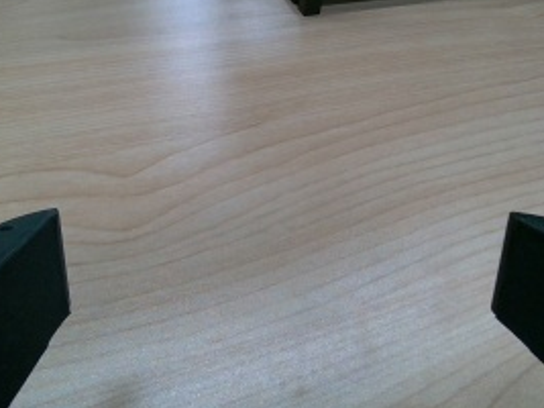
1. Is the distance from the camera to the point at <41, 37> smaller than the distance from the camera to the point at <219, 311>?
Nope.
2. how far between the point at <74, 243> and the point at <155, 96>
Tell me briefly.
Best guess: 0.08 m.
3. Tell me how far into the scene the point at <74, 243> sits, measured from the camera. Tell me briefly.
Maybe 0.14 m.
